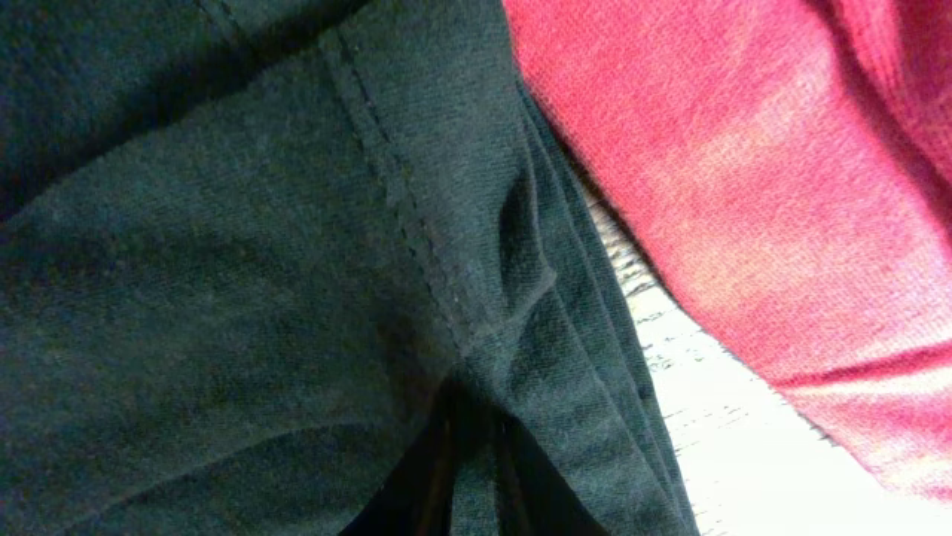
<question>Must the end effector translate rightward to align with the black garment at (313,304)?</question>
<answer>No</answer>
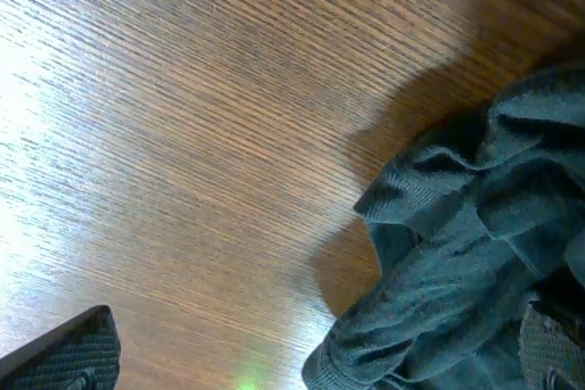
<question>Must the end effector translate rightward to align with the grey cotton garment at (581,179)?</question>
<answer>Yes</answer>
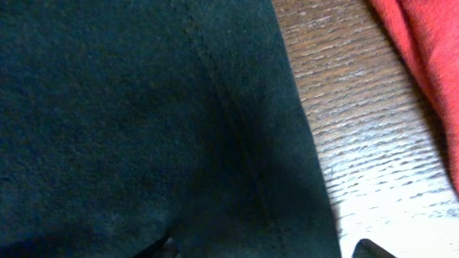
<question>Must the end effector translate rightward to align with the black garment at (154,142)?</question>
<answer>No</answer>
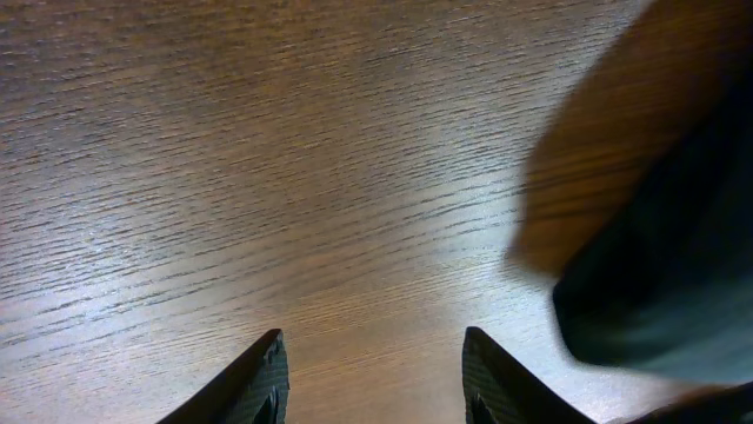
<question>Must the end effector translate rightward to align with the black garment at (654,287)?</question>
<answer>Yes</answer>
